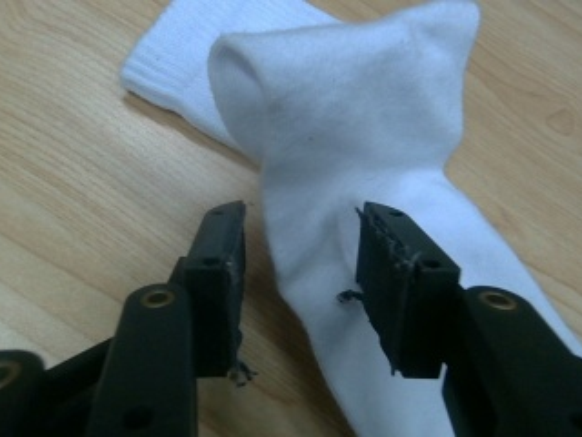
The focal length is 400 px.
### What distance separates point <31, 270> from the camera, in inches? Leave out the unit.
4.1

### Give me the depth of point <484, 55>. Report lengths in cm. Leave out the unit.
17.7

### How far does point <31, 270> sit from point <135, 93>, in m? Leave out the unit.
0.064

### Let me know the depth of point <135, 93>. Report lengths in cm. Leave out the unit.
12.8

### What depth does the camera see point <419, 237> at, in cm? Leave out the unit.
8.1

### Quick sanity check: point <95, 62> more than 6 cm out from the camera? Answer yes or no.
yes

